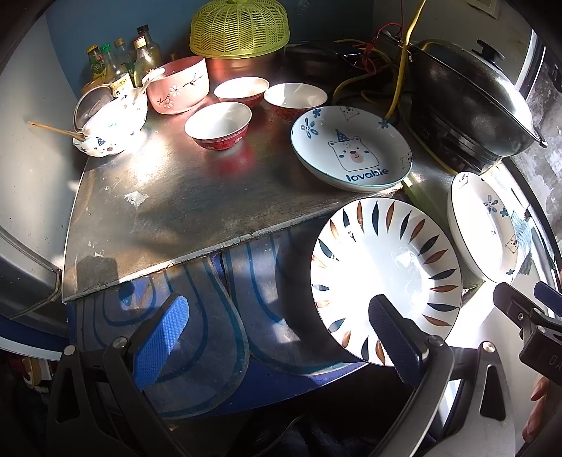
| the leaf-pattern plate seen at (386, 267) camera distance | 233 mm |
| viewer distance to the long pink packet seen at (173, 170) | not found |
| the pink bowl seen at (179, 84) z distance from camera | 322 mm |
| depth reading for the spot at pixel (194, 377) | 181 mm |
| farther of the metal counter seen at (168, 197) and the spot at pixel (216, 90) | the spot at pixel (216, 90) |
